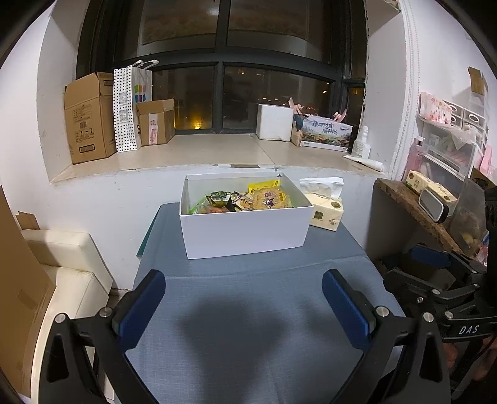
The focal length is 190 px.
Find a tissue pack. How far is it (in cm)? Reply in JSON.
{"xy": [328, 209], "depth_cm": 49.9}
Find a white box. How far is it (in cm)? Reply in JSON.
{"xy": [230, 233], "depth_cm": 39.4}
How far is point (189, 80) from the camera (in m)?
0.834
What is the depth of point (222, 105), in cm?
94.0
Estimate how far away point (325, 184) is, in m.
0.497
